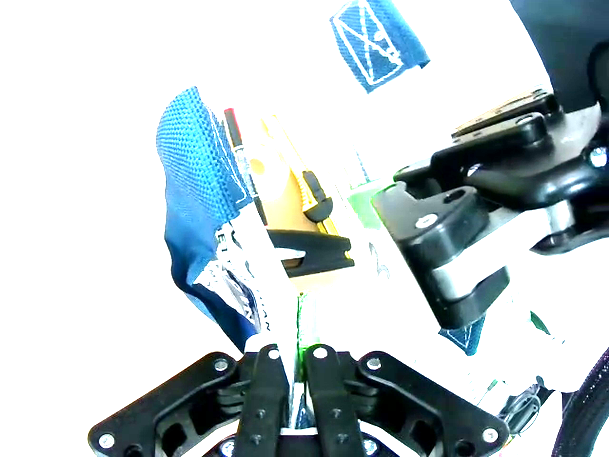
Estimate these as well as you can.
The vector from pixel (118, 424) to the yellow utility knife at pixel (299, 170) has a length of 34 cm.
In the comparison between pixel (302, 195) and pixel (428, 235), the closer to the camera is pixel (428, 235).
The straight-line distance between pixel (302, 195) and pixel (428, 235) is 32 cm.
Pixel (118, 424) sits 7 cm from the camera.
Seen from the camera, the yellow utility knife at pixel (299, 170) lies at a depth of 38 cm.
